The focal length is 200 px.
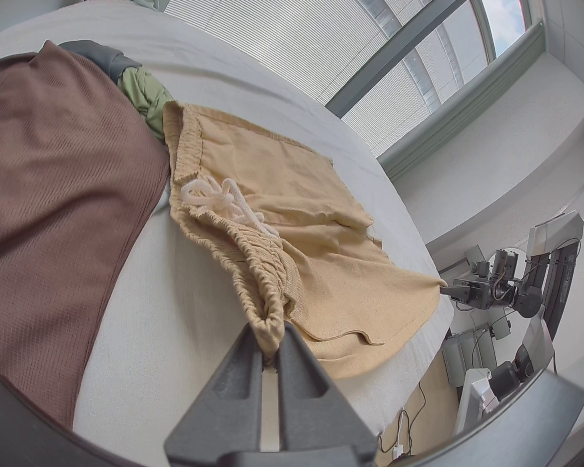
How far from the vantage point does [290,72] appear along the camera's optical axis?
104.4cm

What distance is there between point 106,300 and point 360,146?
4.638 feet

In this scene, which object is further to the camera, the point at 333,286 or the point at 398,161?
the point at 398,161

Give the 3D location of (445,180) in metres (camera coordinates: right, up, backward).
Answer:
(1.538, 0.491, -1.672)

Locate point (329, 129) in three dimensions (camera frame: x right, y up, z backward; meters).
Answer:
(0.182, 0.476, -0.843)

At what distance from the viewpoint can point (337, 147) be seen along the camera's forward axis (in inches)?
29.02

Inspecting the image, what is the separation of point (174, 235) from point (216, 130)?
0.500ft

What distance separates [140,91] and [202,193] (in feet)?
0.611

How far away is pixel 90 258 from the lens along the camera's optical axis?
100mm

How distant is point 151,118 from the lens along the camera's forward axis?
0.185 metres

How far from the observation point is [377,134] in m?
1.603

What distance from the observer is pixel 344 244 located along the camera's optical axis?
34.9 cm

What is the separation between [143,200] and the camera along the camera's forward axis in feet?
0.474

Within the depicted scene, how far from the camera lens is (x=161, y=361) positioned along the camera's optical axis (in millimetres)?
118

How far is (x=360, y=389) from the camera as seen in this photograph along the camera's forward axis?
24.0 cm

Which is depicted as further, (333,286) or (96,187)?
(333,286)

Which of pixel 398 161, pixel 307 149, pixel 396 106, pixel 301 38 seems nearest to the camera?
pixel 307 149

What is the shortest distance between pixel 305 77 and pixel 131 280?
58.20 inches

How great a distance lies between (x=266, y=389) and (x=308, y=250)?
0.173 meters

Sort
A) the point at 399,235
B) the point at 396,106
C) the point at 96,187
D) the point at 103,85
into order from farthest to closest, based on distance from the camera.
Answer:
1. the point at 396,106
2. the point at 399,235
3. the point at 103,85
4. the point at 96,187

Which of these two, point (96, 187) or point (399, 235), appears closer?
point (96, 187)

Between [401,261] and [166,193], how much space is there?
63.0cm

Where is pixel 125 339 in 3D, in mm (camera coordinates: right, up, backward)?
(-121, -83, -107)
